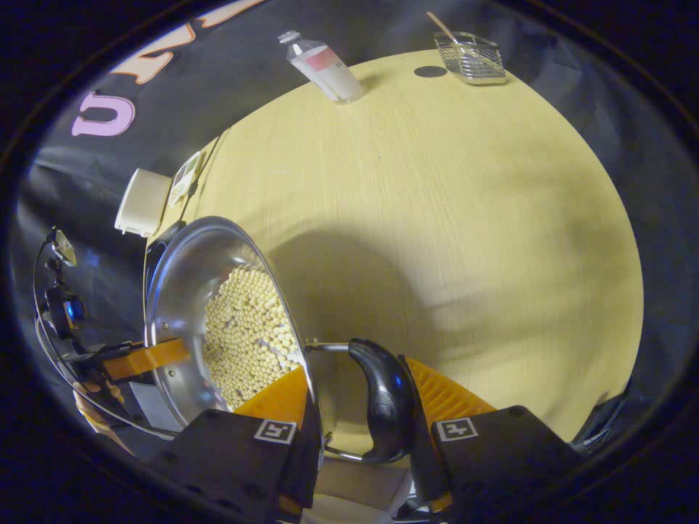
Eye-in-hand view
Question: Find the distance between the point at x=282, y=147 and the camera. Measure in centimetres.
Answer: 23.9 cm, roughly.

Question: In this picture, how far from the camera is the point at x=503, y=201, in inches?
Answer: Depth: 5.0 in.

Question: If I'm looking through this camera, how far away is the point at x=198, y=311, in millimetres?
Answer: I'd estimate 238 mm.

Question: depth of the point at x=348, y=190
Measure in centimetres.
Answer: It's roughly 18.4 cm from the lens.

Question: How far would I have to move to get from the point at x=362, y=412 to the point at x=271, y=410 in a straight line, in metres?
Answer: 0.095 m or so.

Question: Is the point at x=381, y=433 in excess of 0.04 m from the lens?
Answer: yes

